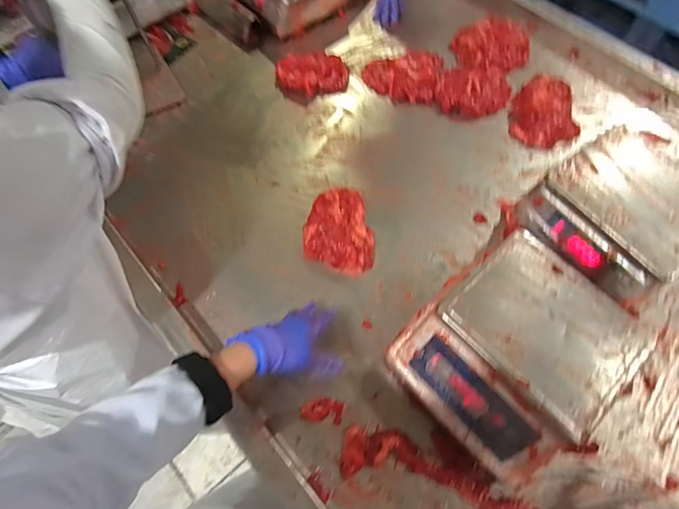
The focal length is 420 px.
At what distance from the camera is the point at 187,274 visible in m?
0.68

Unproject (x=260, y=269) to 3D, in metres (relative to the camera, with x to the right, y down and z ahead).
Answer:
(-0.130, 0.025, 0.691)

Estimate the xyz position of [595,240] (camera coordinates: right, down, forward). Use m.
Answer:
(0.386, -0.022, 0.640)

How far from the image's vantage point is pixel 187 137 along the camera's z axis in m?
0.81

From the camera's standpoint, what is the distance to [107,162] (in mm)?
459

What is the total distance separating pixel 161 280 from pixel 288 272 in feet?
0.67

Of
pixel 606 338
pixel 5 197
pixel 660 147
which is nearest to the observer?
pixel 5 197

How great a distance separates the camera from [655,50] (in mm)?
1821

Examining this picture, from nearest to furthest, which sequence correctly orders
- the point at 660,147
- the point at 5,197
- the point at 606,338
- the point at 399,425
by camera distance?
the point at 5,197 → the point at 606,338 → the point at 399,425 → the point at 660,147

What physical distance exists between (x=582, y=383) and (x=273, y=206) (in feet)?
1.74

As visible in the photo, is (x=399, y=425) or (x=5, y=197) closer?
(x=5, y=197)

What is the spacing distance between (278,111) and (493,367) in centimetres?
63.6

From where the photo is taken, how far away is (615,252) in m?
0.62

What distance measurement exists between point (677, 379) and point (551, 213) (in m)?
0.30

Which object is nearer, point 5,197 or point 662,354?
point 5,197

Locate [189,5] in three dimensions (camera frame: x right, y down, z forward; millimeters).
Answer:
(-353, -583, 974)

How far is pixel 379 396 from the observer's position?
60.6cm

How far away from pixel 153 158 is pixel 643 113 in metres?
0.96

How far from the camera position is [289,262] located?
699mm

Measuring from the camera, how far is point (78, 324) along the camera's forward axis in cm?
52.0

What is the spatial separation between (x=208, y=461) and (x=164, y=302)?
893 millimetres

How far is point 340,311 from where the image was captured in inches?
26.00
